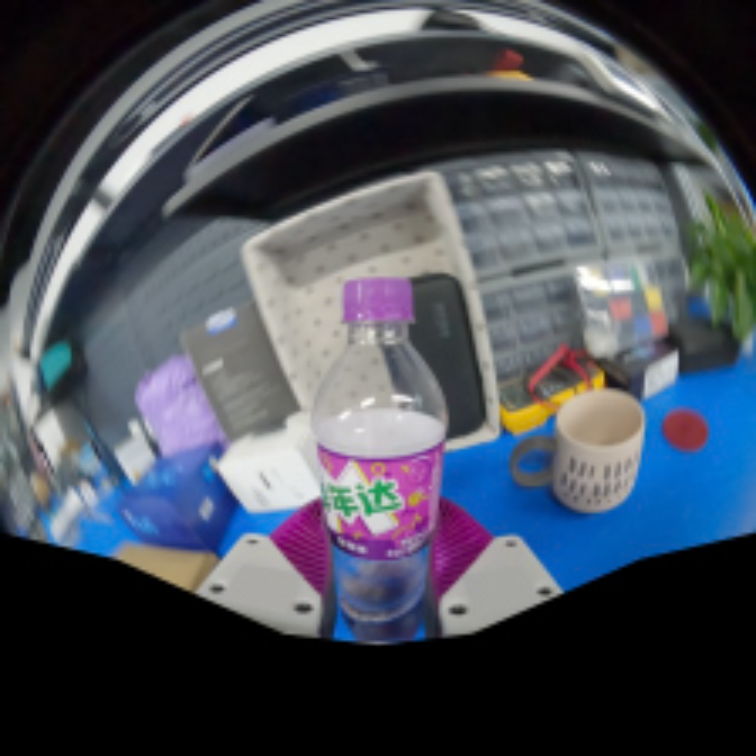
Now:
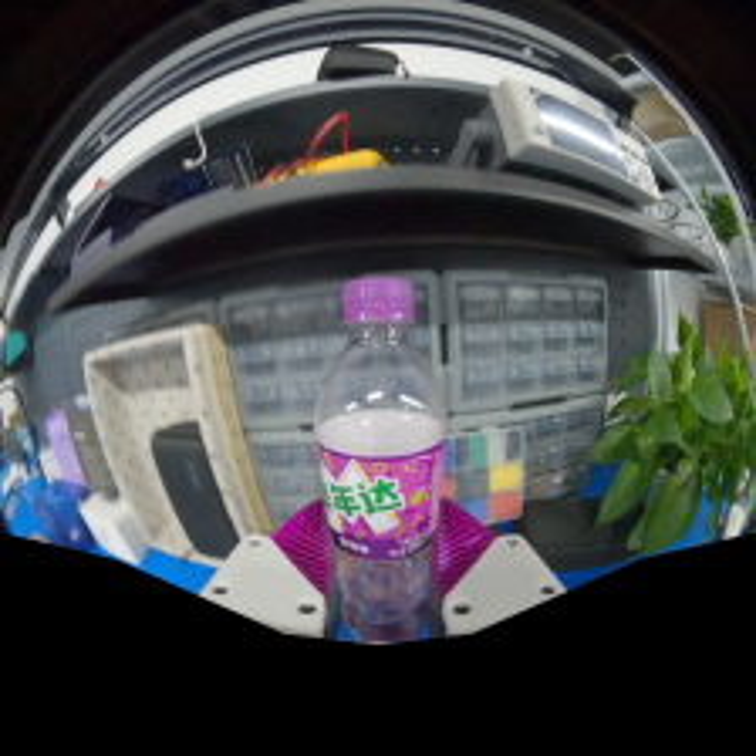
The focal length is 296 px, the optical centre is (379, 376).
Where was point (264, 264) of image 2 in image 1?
[405, 166]
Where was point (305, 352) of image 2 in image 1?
[505, 207]
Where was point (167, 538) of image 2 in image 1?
hidden
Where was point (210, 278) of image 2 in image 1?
[348, 185]
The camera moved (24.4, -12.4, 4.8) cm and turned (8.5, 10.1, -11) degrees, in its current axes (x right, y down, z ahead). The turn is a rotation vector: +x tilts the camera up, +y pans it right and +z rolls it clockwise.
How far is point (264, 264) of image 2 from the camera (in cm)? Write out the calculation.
Match in image 1: (405, 166)
Lens distortion: too large to triangulate
Depth ≈ 48.6 cm
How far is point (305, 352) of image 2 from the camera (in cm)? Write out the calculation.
Match in image 1: (505, 207)
Lens distortion: too large to triangulate
Depth ≈ 35.6 cm
